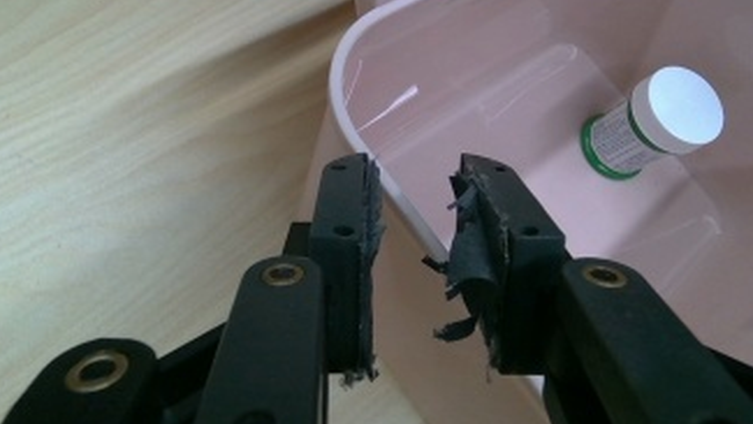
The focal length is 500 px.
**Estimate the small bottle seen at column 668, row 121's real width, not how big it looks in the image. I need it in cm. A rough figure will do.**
about 3 centimeters

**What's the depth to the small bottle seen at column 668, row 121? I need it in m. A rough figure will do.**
about 0.23 meters

